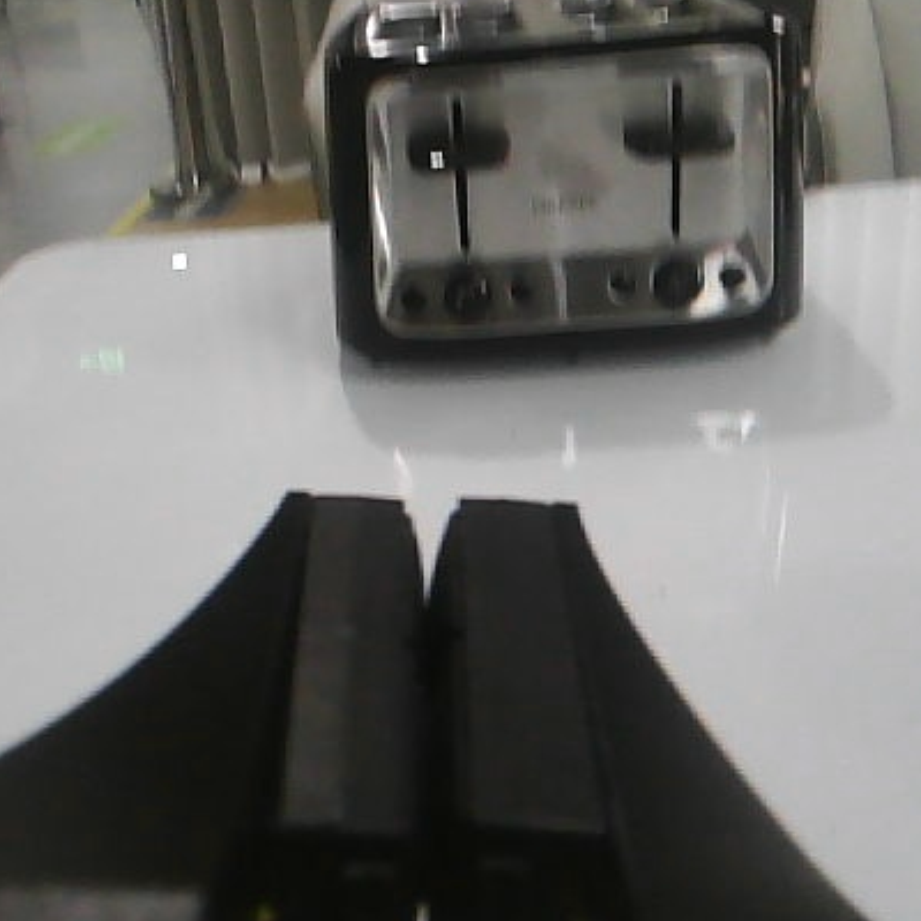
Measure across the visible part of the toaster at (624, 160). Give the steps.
Physical span ~ 25.9 cm
Edge pixels: (321, 182), (797, 148)
Span in pixels = sqrt((797 - 321)**2 + (182 - 148)**2) = 477 px
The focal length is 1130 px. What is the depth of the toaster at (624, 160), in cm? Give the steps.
Distance = focal length * physical span / span in pixels = 1130 * 25.9 / 477 = 61.4 cm
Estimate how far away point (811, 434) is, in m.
0.551
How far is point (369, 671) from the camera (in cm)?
8.8
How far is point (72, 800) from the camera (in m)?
0.067
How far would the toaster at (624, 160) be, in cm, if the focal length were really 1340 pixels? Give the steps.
Distance = focal length * physical span / span in pixels = 1340 * 25.9 / 477 = 72.8 cm
